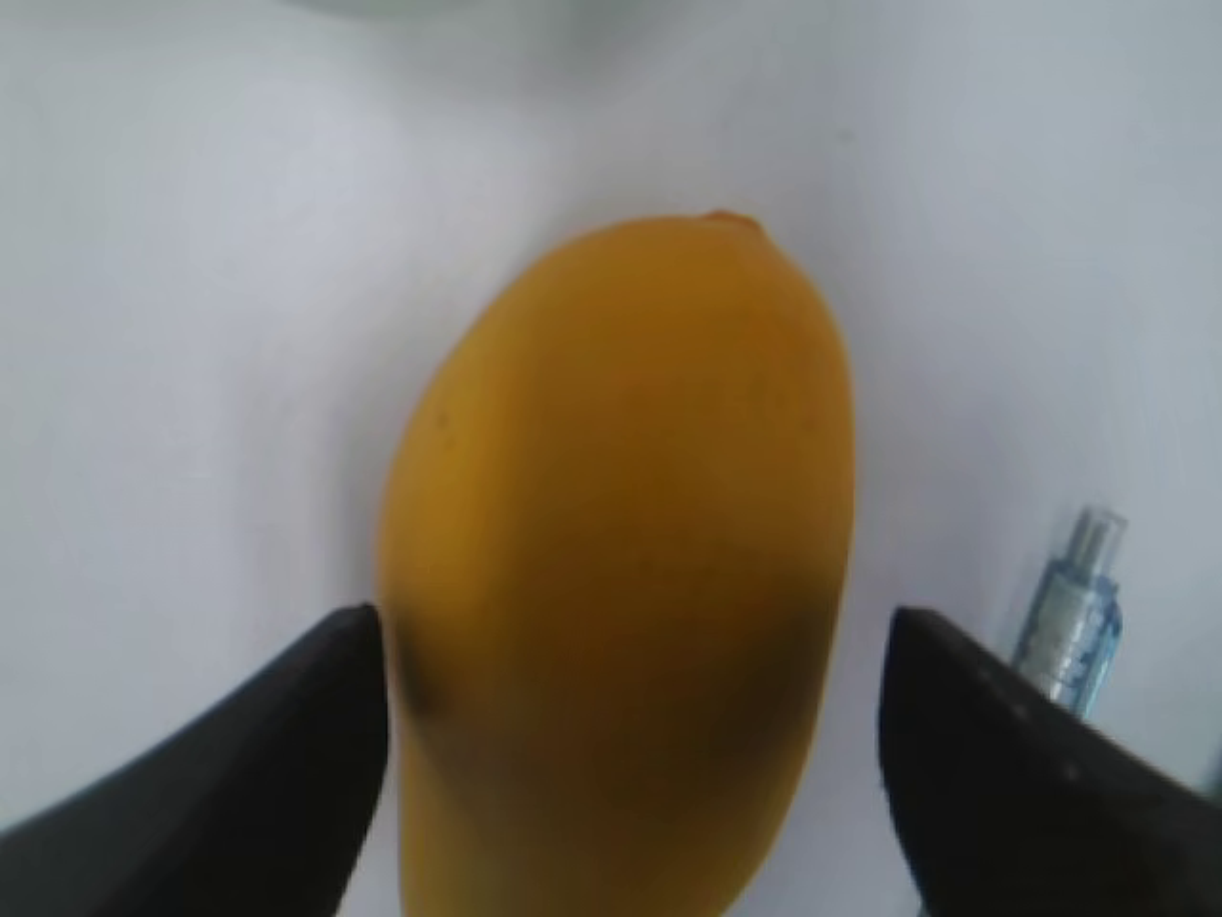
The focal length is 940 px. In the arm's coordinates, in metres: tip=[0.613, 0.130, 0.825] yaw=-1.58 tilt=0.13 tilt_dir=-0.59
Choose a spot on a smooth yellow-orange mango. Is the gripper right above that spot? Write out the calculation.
Smooth yellow-orange mango: pixel (617, 516)
Going straight down, the gripper lands at: (632, 702)
Offset right in the image ≈ -0.002 m
Offset up in the image ≈ 0.028 m
Image right, in the arm's axes = (cos(yaw), sin(yaw)) = (cos(-1.58), sin(-1.58)) = (-0.009, -1.000)
Image up, in the arm's axes = (-sin(yaw), cos(yaw)) = (1.000, -0.009)
Move = offset right × image right + offset up × image up = -0.002 × (-0.009, -1.000) + 0.028 × (1.000, -0.009) = (0.028, 0.002) m
Goal = tip + move = (0.613, 0.130) + (0.028, 0.002) = (0.641, 0.132) m
Distance to move = √(0.028² + 0.002²) = 0.028 m
Lined up (within 0.02 m)? 0.028 ≥ 0.02, so no
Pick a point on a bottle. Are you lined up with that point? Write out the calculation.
Bottle: pixel (1072, 635)
Going straight down, the gripper lands at: (632, 702)
Offset right in the image ≈ 0.081 m
Offset up in the image ≈ -0.012 m (measured in the arm's xy plane; from this camera angle, the point appears above the landing spot)
Image right, in the arm's axes = (cos(yaw), sin(yaw)) = (cos(-1.58), sin(-1.58)) = (-0.009, -1.000)
Image up, in the arm's axes = (-sin(yaw), cos(yaw)) = (1.000, -0.009)
Move = offset right × image right + offset up × image up = 0.081 × (-0.009, -1.000) + (-0.012) × (1.000, -0.009) = (-0.013, -0.081) m
Goal = tip + move = (0.613, 0.130) + (-0.013, -0.081) = (0.600, 0.049) m
Distance to move = √((-0.013)² + (-0.081)²) = 0.082 m
Lined up (within 0.02 m)? 0.082 ≥ 0.02, so no
